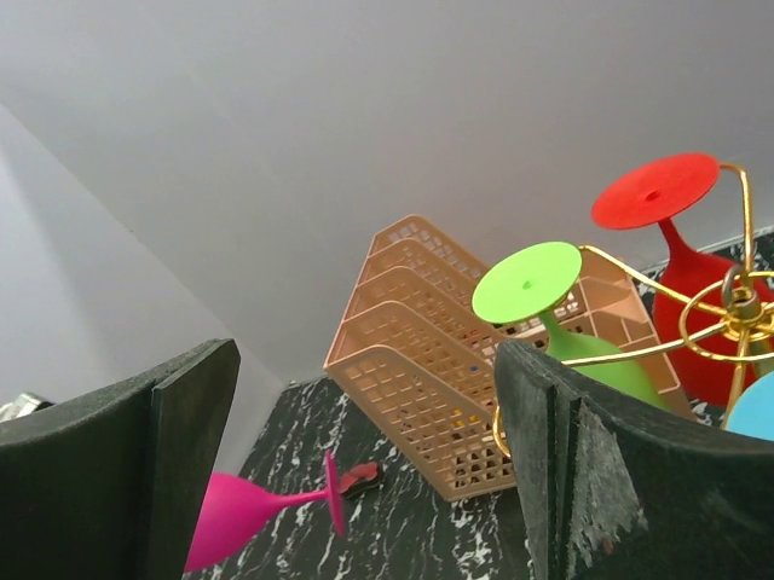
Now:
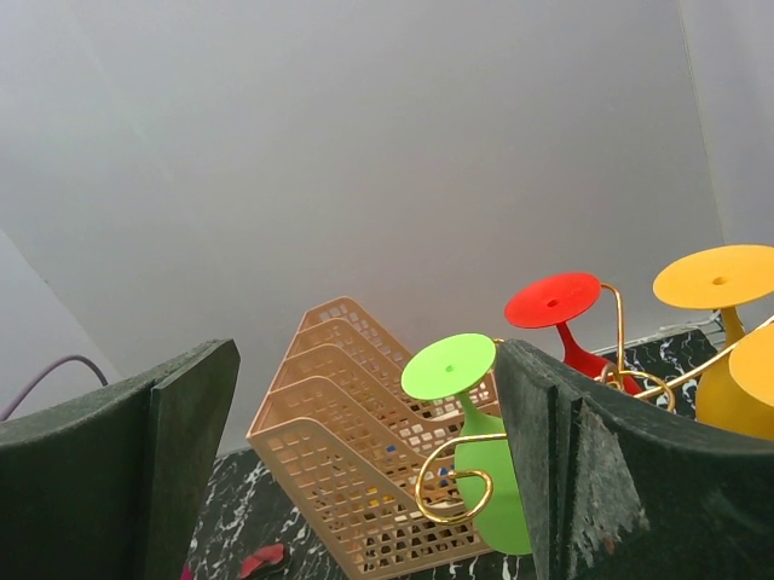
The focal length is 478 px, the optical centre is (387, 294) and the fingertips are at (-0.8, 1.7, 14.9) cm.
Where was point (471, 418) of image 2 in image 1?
[555, 338]
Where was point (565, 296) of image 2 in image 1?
[670, 186]
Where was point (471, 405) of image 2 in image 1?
[555, 321]
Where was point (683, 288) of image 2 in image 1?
out of view
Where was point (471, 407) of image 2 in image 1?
[554, 325]
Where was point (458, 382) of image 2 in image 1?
[537, 301]
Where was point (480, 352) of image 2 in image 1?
[561, 264]
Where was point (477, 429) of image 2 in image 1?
[563, 350]
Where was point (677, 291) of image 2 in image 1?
out of view
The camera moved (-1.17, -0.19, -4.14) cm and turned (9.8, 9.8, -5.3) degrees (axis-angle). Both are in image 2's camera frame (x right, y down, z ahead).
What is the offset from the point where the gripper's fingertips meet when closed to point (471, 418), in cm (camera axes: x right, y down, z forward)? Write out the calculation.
Same point in image 1: (555, 338)
Lens distortion: small
Without the rotation = (555, 338) rotated by (-9.8, -9.8, 5.3) degrees = (463, 431)
Shift in y = 431 - 418 = 13 px
Pixels from centre = 431 - 294 = 137 px
Depth = (focal length * move down - pixels from centre * move ahead) / shift = (478 * (-0.19) - 137 * (-4.14)) / 13 = (-90.82 - (-567.18)) / 13 = 476.36 / 13 = 36.6 cm
Right of the camera = (x - centre x) * depth / focal length = (471 - 387) * 36.6 / 478 = 6.4 cm
Down from the camera = (y - centre y) * depth / focal length = (418 - 294) * 36.6 / 478 = 9.5 cm
Offset = (right, down, depth) - fingertips = (6.4, 9.5, 36.6) - (-0.8, 1.7, 14.9) = (7.2, 7.8, 21.7) cm
Between the fingers? no
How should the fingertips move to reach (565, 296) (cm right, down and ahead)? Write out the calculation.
Same point in image 1: (670, 186)
Lens distortion: small
Without the rotation = (670, 186) rotated by (-9.8, -9.8, 5.3) degrees = (569, 295)
Shift in x = 569 - 565 = 4 px, too small to triangulate
Depth by eye: about 35.9 cm
Right of the camera = (x - centre x) * depth / focal length = (565 - 387) * 35.9 / 478 = 13.4 cm
Down from the camera = (y - centre y) * depth / focal length = (296 - 294) * 35.9 / 478 = 0.2 cm
Offset = (right, down, depth) - fingertips = (13.4, 0.2, 35.9) - (-0.8, 1.7, 14.9) = (14.2, -1.5, 21.0) cm
Between the fingers? no
